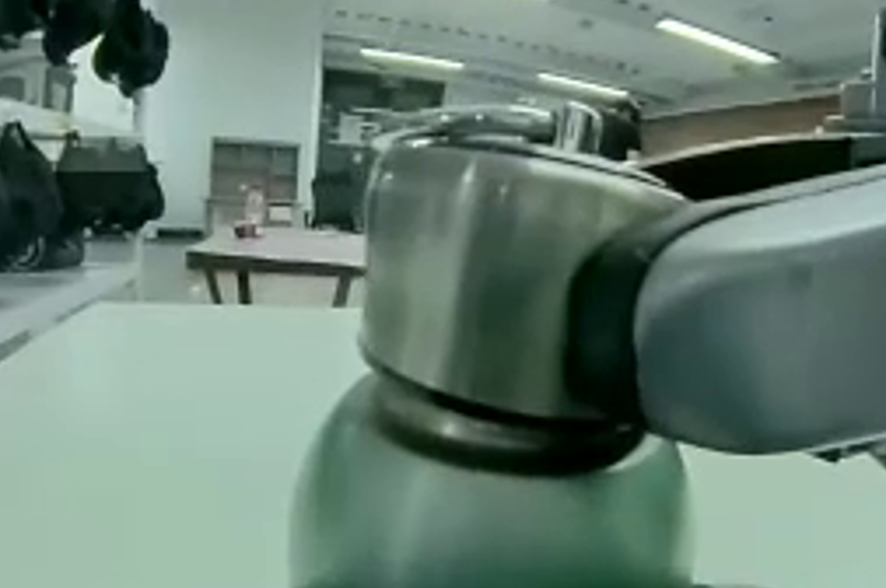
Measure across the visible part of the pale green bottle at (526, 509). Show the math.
True size ~ 7.0 cm
Edge pixels: (295, 509), (688, 509)
Size in pixels = 688 - 295 = 393 px
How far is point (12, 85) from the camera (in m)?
1.031
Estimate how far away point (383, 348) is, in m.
0.080
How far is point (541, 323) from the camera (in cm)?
7.0
